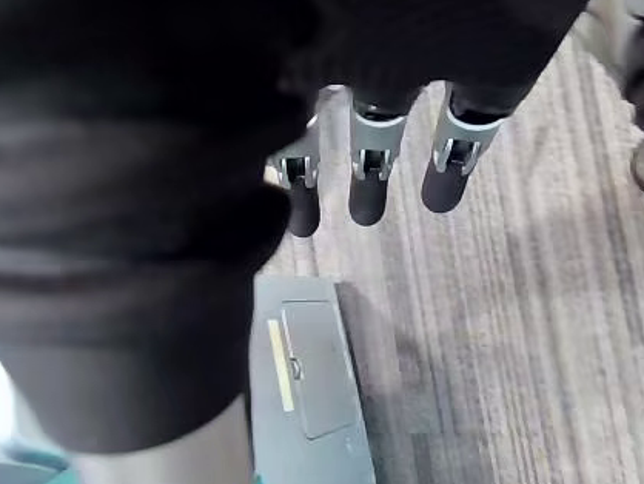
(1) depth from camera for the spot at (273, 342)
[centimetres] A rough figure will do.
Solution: 46 centimeters
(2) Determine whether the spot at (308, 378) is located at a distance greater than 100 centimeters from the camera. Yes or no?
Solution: no
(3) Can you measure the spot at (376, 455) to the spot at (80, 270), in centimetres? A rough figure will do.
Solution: 57 centimeters
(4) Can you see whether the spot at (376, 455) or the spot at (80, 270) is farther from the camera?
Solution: the spot at (376, 455)
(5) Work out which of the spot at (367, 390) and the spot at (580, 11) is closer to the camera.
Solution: the spot at (580, 11)
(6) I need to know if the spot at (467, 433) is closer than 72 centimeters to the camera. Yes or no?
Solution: yes
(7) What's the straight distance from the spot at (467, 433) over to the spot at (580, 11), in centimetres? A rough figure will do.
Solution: 50 centimeters
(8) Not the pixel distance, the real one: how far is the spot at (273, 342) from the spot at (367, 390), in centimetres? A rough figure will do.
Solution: 17 centimeters
